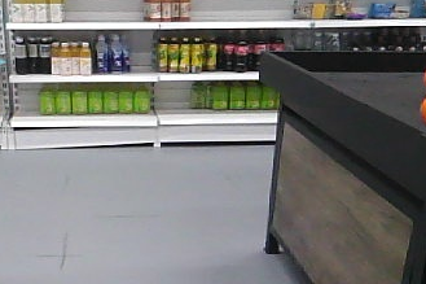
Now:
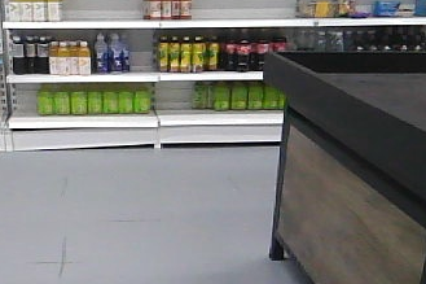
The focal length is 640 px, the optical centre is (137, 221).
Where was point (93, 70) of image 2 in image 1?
[94, 70]
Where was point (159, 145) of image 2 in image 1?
[159, 144]
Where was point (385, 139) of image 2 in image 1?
[370, 132]
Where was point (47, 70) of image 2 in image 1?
[49, 70]
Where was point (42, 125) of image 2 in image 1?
[43, 124]
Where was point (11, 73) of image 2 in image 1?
[13, 73]
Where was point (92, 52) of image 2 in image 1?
[93, 53]
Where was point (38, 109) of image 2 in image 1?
[39, 108]
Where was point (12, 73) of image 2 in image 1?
[14, 73]
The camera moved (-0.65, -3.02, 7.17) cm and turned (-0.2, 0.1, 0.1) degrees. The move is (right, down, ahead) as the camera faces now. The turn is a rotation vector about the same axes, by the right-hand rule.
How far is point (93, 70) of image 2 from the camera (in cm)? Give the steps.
In image 1: (94, 70)
Lens distortion: small
Without the rotation = (94, 70) rotated by (0.2, -0.1, -0.1) degrees = (93, 68)
Shift in y = 68 − 70 = -2 px, too small to triangulate
Depth by eye ≈ 392.7 cm
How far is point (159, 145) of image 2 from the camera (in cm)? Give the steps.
In image 1: (159, 144)
Lens distortion: small
Without the rotation = (159, 144) rotated by (0.2, -0.1, -0.1) degrees = (158, 142)
Shift in y = 142 − 145 = -3 px, too small to triangulate
Depth by eye ≈ 396.7 cm
